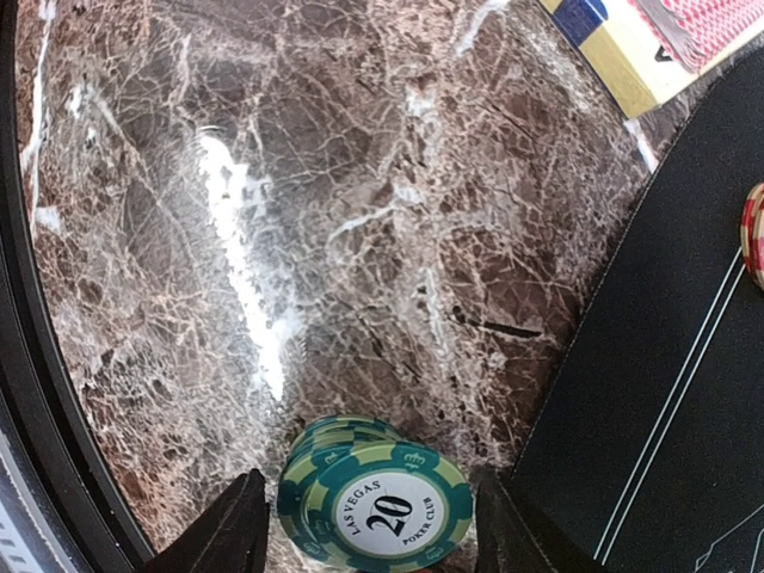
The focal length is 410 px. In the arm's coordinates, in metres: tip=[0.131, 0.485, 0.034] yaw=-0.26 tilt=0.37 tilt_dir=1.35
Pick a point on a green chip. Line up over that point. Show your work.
Green chip: at (388, 507)
Where the gripper would land: (372, 494)
Gap right in the image ~ 0.004 m
Gap up in the image ~ 0.002 m
Image right, in the arm's axes = (cos(yaw), sin(yaw)) = (cos(-0.26), sin(-0.26)) = (0.966, -0.257)
Image up, in the arm's axes = (-sin(yaw), cos(yaw)) = (0.257, 0.966)
Move = gap right * image right + gap up * image up = 0.004 * (0.966, -0.257) + 0.002 * (0.257, 0.966) = (0.004, 0.001) m
Goal = tip + move = (0.131, 0.485) + (0.004, 0.001) = (0.135, 0.486) m
Length of the move = sqrt(0.004**2 + 0.001**2) = 0.004 m
Lined up already (within 0.02 m)? 0.004 < 0.02, so yes
